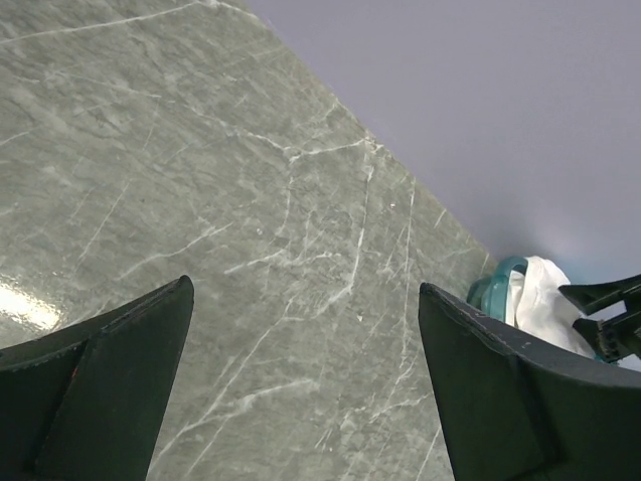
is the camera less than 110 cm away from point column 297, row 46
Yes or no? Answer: Yes
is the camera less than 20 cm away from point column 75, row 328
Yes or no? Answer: Yes
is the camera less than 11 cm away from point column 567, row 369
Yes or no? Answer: Yes
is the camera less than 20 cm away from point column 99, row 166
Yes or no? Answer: No
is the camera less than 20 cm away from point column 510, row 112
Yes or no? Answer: No
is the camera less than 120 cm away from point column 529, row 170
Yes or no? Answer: Yes
